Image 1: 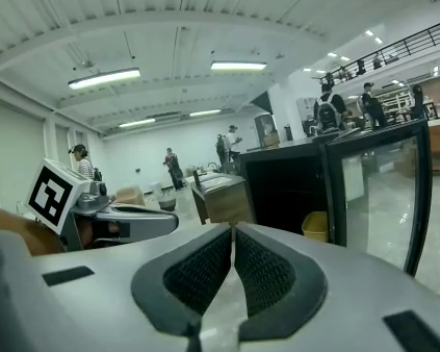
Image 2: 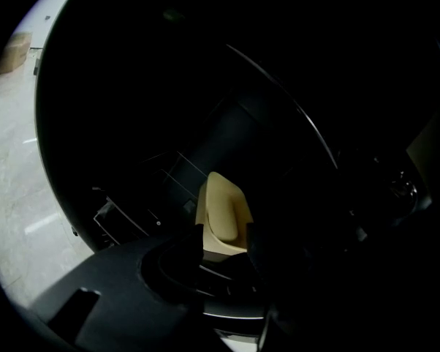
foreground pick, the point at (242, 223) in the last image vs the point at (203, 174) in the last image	The point at (242, 223) in the last image.
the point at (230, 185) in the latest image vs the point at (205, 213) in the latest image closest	The point at (205, 213) in the latest image.
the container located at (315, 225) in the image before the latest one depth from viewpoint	0.6 metres.
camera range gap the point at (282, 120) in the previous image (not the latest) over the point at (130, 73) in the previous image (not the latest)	2.3 metres.
